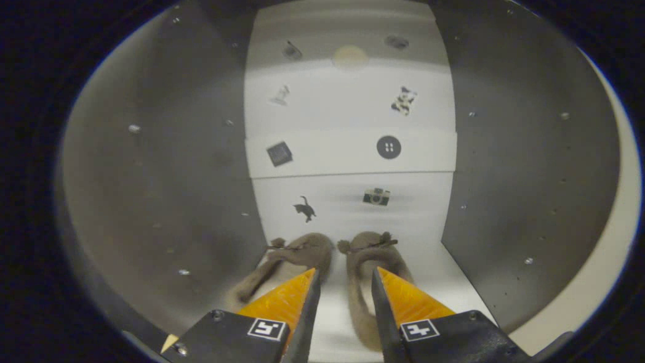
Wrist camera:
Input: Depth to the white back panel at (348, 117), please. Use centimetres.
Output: Somewhere near 29.9cm.
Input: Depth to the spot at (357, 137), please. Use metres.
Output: 0.306m, roughly.
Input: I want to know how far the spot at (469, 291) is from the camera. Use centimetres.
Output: 19.2cm or so.
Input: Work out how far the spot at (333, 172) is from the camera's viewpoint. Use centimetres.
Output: I'd say 32.4cm.
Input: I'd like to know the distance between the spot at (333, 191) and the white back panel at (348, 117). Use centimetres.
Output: Just about 14.0cm.
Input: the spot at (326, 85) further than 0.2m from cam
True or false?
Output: true
